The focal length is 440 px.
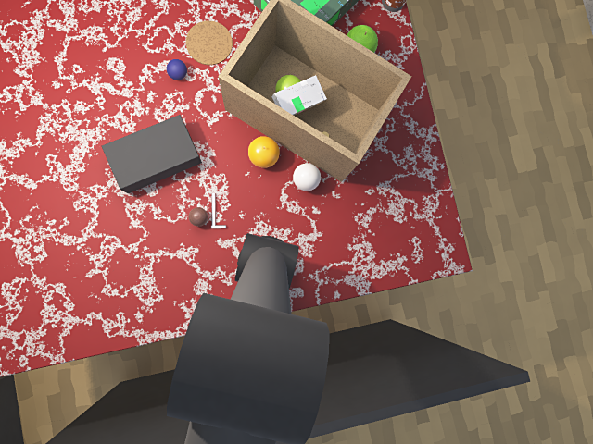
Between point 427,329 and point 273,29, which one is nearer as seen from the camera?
point 273,29

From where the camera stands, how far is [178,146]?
891mm

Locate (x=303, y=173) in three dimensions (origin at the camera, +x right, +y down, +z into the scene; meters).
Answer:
(0.014, -0.100, 0.905)

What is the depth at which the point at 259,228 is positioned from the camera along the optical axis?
0.94 m

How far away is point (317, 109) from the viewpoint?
3.209 feet

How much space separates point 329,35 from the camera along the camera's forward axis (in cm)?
83.2

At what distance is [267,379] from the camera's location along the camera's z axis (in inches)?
11.27

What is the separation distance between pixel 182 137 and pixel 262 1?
1.147 ft

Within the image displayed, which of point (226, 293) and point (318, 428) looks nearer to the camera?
point (318, 428)

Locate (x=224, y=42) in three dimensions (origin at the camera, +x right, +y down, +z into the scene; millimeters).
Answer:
(-160, -401, 975)

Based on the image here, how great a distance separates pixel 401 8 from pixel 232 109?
1.548 feet

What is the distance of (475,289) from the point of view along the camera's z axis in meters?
1.79

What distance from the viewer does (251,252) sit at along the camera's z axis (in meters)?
0.75

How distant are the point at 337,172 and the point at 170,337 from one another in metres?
0.49

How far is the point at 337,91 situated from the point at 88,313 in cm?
71.2

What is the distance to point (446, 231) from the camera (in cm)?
97.7

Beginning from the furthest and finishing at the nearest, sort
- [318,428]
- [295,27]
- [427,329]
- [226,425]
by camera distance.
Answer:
1. [427,329]
2. [295,27]
3. [318,428]
4. [226,425]
